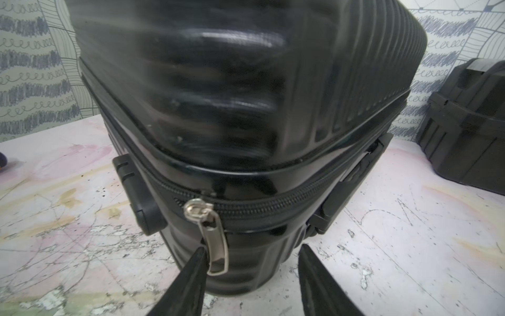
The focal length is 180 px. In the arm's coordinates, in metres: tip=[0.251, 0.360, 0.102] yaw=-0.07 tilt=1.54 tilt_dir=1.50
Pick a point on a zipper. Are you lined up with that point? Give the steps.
Zipper: pixel (218, 250)
Spot straight below the gripper: (251, 255)
Error right in the picture ≈ -0.017 m
Error up in the picture ≈ -0.003 m
Picture right, in the arm's axes = (cos(yaw), sin(yaw)) = (cos(-0.07), sin(-0.07)) = (0.998, -0.070)
Picture up, in the arm's axes = (-sin(yaw), cos(yaw)) = (0.070, 0.998)
Move = error right × picture right + error up × picture up = -0.017 × (0.998, -0.070) + (-0.003) × (0.070, 0.998) = (-0.017, -0.002) m
Goal = tip + move = (0.251, 0.360) + (-0.017, -0.002) = (0.234, 0.358) m
Distance to move = √((-0.017)² + (-0.002)²) = 0.017 m
Lined up (within 0.02 m)? 0.017 < 0.02, so yes
